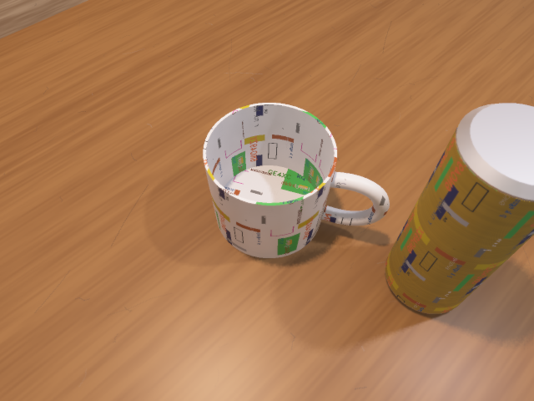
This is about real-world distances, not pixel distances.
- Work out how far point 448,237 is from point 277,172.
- 15cm
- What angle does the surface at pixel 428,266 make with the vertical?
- 0°
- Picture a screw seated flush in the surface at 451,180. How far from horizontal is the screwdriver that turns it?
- 0°
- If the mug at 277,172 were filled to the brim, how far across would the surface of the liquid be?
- 8cm
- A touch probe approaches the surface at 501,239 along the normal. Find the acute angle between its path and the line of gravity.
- 90°
